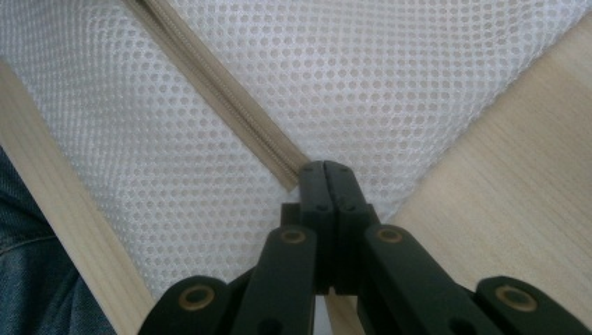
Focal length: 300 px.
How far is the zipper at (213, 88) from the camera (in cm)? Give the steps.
True size: about 1.3 cm
Opposite edges: (204, 97), (229, 75)
Apparent size = sqrt((229 - 204)^2 + (97 - 75)^2) = 33 px
Depth = focal length * true size / apparent size = 300 * 1.3 / 33 = 11.8 cm
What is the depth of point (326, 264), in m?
0.071
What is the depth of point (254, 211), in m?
0.105
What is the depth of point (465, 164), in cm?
10.8
